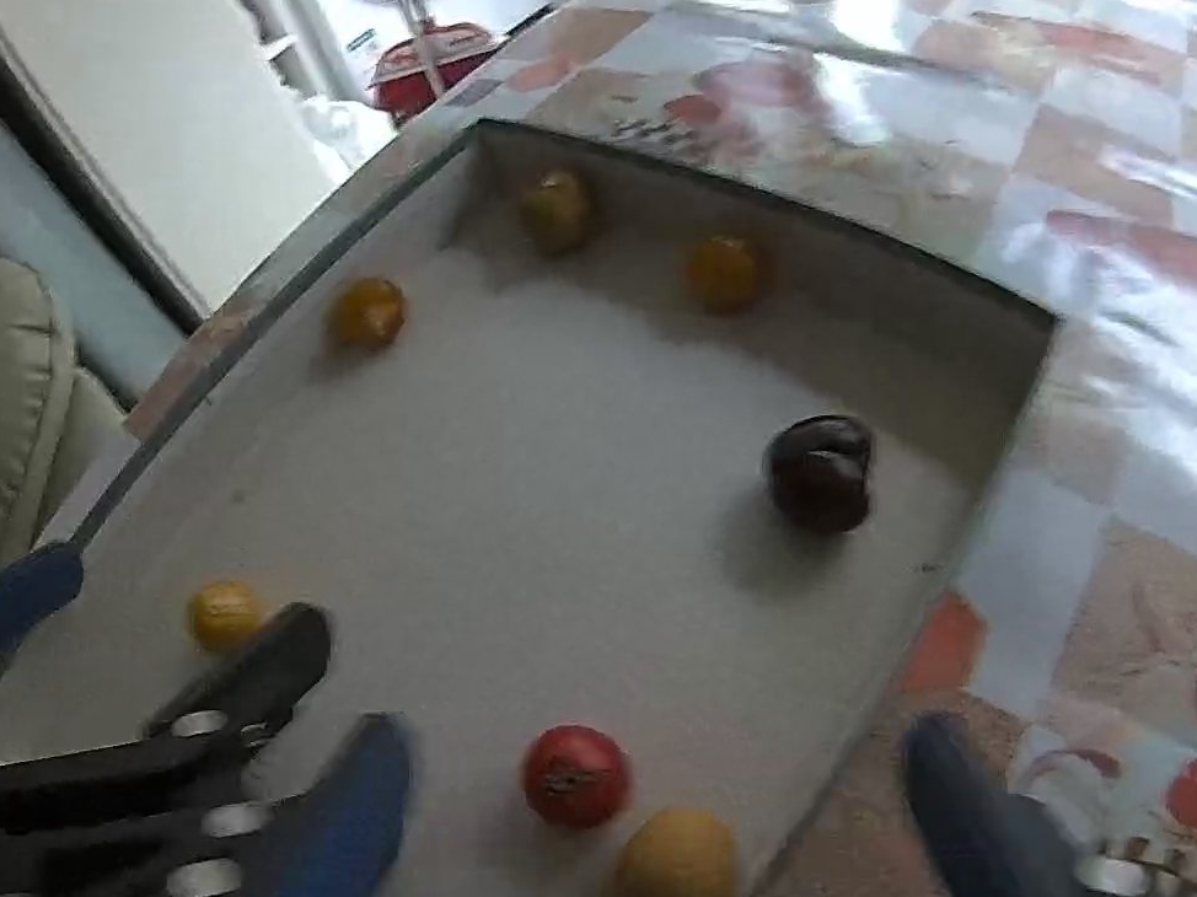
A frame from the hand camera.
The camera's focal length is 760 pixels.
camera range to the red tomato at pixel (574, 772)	0.145 m
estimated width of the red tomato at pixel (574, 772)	0.022 m
